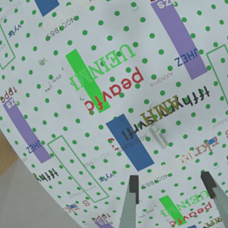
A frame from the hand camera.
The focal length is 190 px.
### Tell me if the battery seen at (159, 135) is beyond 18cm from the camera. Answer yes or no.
yes

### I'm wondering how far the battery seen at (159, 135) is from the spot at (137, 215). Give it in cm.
20.1cm

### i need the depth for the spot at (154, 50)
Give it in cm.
27.3cm

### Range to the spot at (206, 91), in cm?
28.1cm

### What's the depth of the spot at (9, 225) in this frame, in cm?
176.4cm

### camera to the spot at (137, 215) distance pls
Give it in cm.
36.9cm

